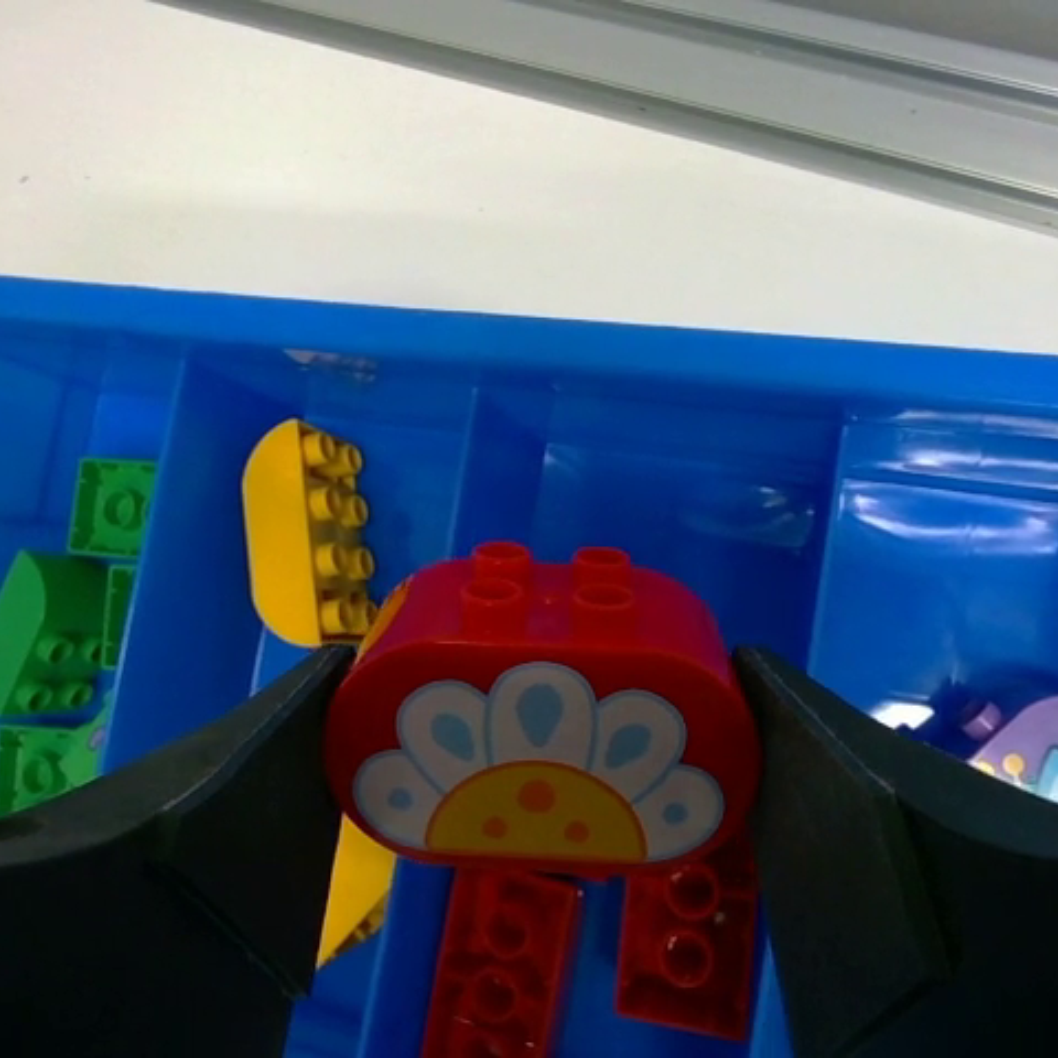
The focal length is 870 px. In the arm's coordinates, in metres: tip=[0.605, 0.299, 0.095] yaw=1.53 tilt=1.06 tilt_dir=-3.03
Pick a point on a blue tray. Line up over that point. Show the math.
Blue tray: at (911, 519)
Where the gripper would land: (541, 665)
Offset right in the picture ≈ 0.074 m
Offset up in the picture ≈ 0.040 m
Picture right, in the arm's axes = (cos(yaw), sin(yaw)) = (cos(1.53), sin(1.53)) = (0.041, 0.999)
Picture up, in the arm's axes = (-sin(yaw), cos(yaw)) = (-0.999, 0.041)
Move = offset right × picture right + offset up × picture up = 0.074 × (0.041, 0.999) + 0.040 × (-0.999, 0.041) = (-0.037, 0.076) m
New position = tip + move = (0.605, 0.299) + (-0.037, 0.076) = (0.568, 0.375) m
Distance to move = √((-0.037)² + 0.076²) = 0.085 m
Lined up already (within 0.02 m)? 0.085 ≥ 0.02, so no
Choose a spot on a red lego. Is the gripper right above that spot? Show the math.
Red lego: at (534, 715)
Where the gripper would land: (541, 665)
Offset right in the picture ≈ 0.006 m
Offset up in the picture ≈ -0.009 m
Picture right, in the arm's axes = (cos(yaw), sin(yaw)) = (cos(1.53), sin(1.53)) = (0.041, 0.999)
Picture up, in the arm's axes = (-sin(yaw), cos(yaw)) = (-0.999, 0.041)
Move = offset right × picture right + offset up × picture up = 0.006 × (0.041, 0.999) + (-0.009) × (-0.999, 0.041) = (0.009, 0.006) m
New position = tip + move = (0.605, 0.299) + (0.009, 0.006) = (0.614, 0.305) m
Distance to move = √(0.009² + 0.006²) = 0.011 m
Lined up (within 0.02 m)? 0.011 < 0.02, so yes
